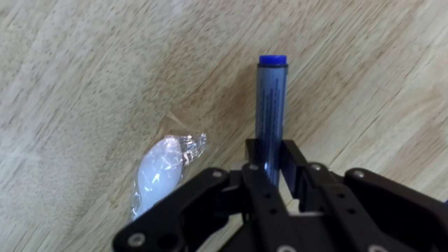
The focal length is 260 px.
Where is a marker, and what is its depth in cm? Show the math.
Pixel: (273, 63)
Edge pixels: (255, 119), (283, 120)
Apparent size = sqrt((283 - 255)^2 + (120 - 119)^2) = 28 px
True size: about 1.7 cm
Distance = focal length * true size / apparent size = 260 * 1.7 / 28 = 15.8 cm
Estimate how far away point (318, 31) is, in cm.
19.4
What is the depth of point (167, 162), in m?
0.19
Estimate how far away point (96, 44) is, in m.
0.16
